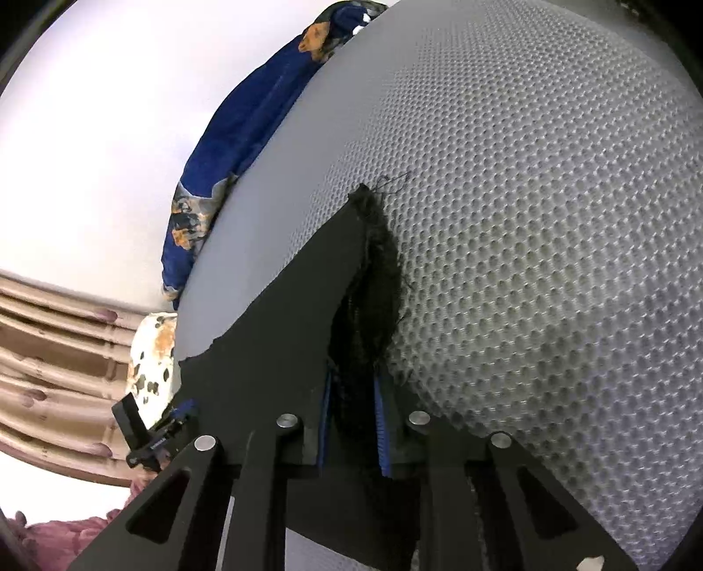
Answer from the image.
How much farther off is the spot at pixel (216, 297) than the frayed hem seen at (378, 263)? Roughly 248 mm.
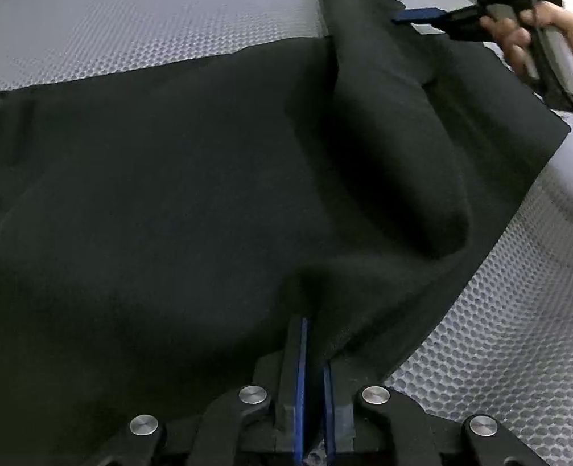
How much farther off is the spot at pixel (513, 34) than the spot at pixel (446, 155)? Roughly 31 mm.
